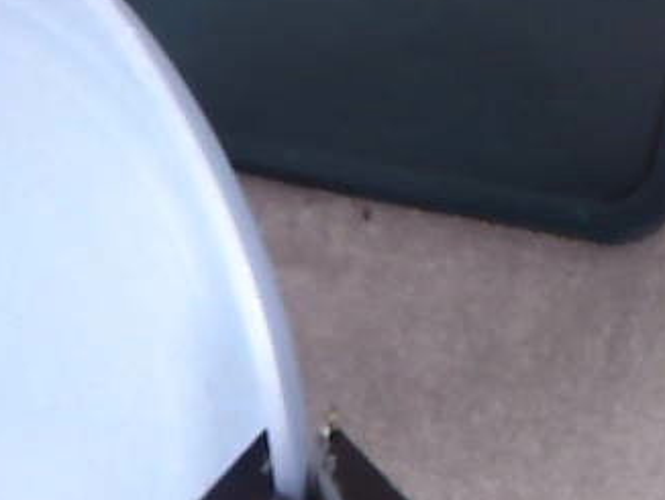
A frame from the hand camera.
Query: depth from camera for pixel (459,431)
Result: The depth is 12.5 in.
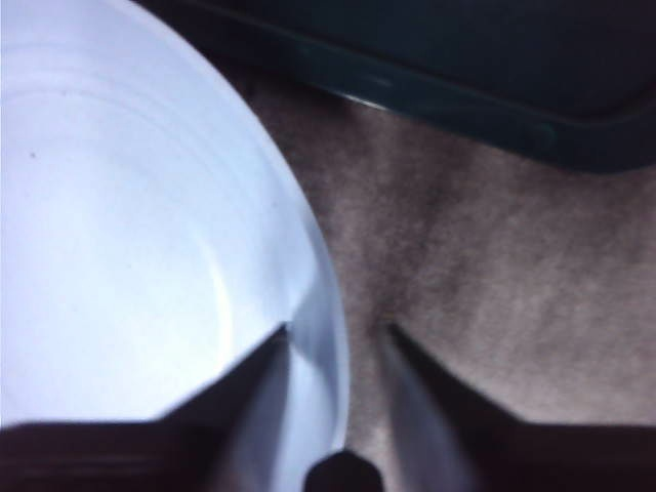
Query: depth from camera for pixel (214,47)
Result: The depth is 4.6 in.
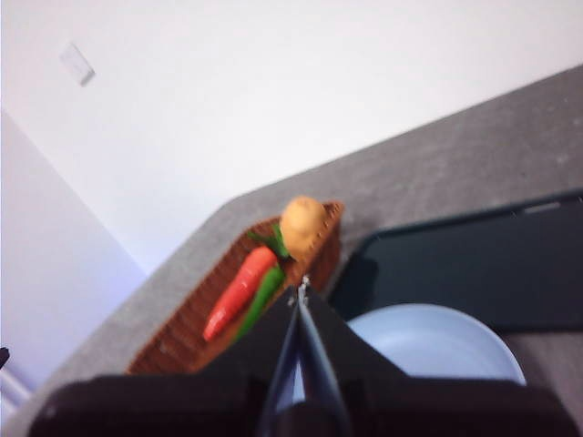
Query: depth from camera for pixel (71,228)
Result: The depth is 53.4 in.
